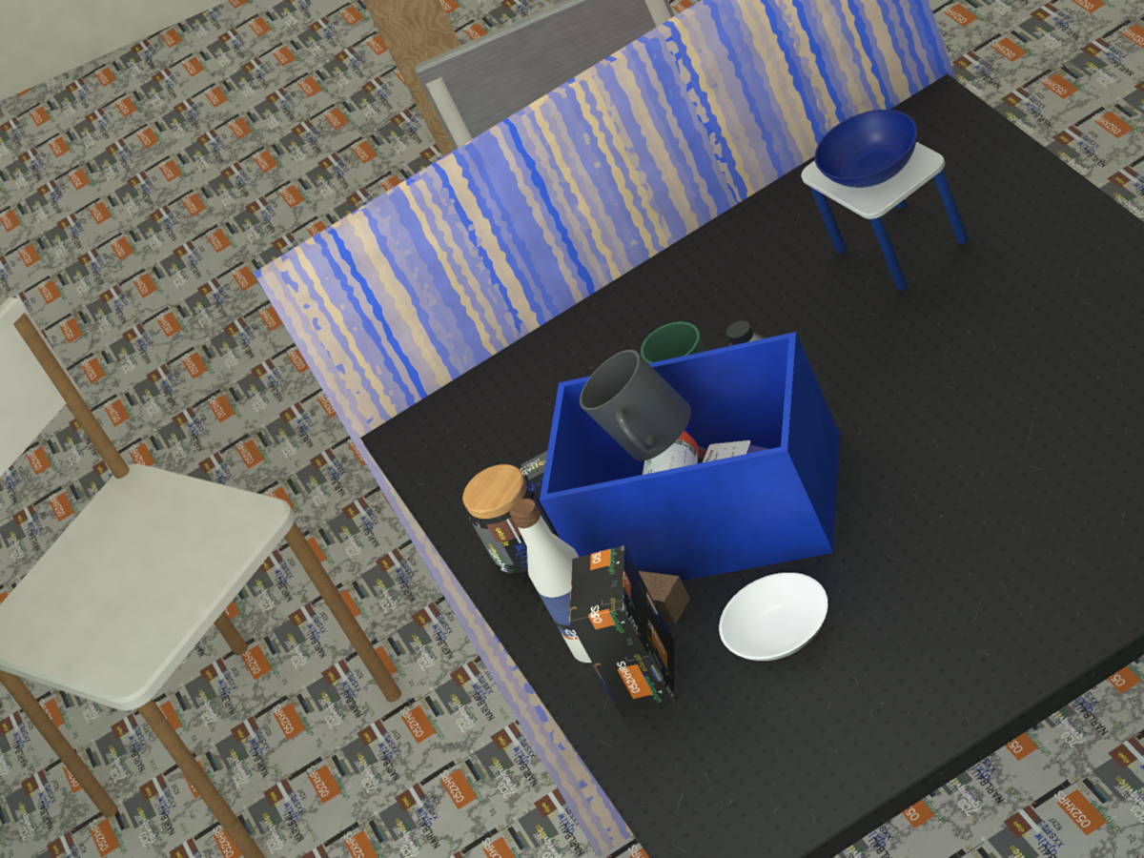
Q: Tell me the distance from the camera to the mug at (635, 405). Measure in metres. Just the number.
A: 3.15
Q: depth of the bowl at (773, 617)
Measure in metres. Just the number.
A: 3.11
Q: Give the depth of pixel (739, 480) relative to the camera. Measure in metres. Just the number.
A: 3.09
